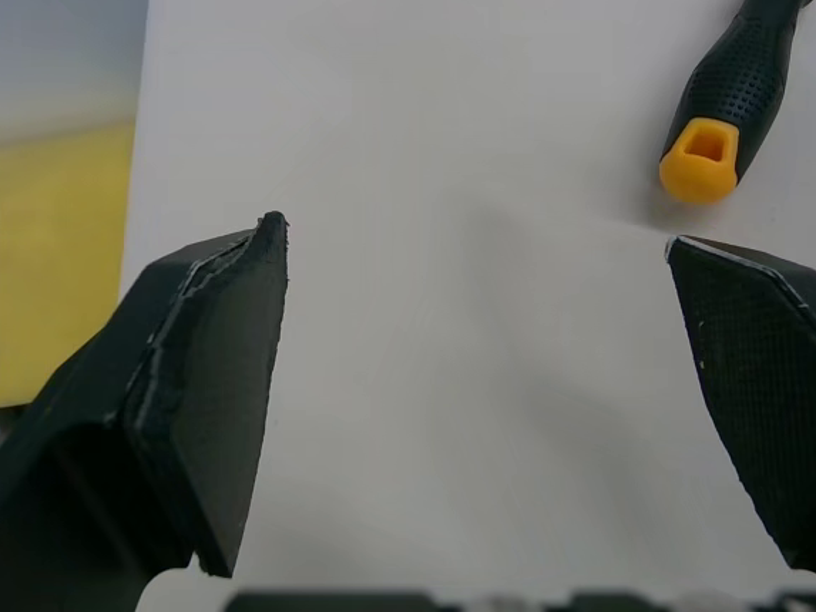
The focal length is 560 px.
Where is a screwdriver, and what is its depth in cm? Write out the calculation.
Position in the image: (729, 106)
Edge pixels: (712, 47), (786, 84)
Size in pixels = √((786 − 712)² + (84 − 47)²) = 83 px
Actual size ≈ 2.6 cm
Distance = focal length × actual size ÷ size in pixels = 560 × 2.6 ÷ 83 = 17.5 cm
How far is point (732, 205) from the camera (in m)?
0.16
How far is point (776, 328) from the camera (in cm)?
6.8
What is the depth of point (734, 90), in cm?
16.5
